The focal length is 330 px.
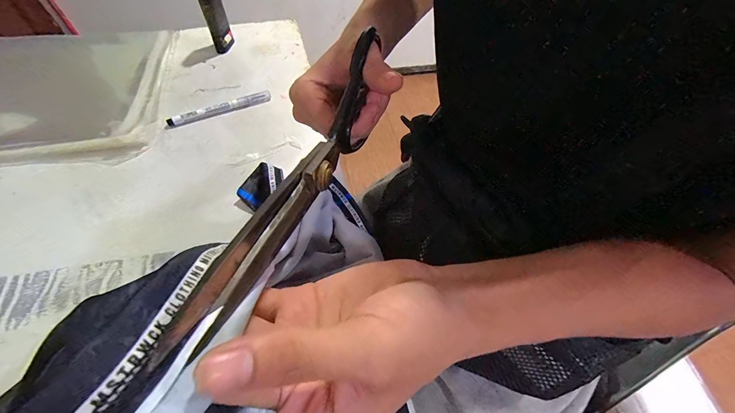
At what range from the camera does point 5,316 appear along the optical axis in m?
0.294

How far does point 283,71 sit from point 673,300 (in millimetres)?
520

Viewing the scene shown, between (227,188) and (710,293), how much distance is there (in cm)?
42.4

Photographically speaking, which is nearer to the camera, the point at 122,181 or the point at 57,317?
the point at 57,317

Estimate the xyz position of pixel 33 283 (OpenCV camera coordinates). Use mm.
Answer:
(-320, 74, 312)

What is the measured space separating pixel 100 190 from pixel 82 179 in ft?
0.099

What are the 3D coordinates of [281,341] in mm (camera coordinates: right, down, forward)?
(-28, 45, 108)

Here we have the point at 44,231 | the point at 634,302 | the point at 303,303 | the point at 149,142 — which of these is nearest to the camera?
the point at 303,303

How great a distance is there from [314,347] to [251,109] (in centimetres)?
42.8

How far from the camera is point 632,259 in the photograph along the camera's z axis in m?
0.209

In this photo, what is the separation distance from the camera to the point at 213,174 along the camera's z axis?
39.3 centimetres

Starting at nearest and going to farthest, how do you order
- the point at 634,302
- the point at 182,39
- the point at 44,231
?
the point at 634,302 < the point at 44,231 < the point at 182,39

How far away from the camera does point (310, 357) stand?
4.25 inches

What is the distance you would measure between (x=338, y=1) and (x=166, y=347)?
1834 millimetres

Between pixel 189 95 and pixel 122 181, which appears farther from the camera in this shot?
pixel 189 95

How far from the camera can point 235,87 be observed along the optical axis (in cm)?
48.5

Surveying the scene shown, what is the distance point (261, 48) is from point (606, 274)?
0.563 meters

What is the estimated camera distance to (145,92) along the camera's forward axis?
0.454 metres

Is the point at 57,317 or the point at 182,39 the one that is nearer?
the point at 57,317

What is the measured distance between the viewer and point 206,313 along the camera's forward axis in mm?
114

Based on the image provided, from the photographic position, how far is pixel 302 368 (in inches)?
4.19

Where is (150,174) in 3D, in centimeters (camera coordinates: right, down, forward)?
(-25.8, -3.8, 38.7)

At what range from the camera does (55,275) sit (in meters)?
0.318
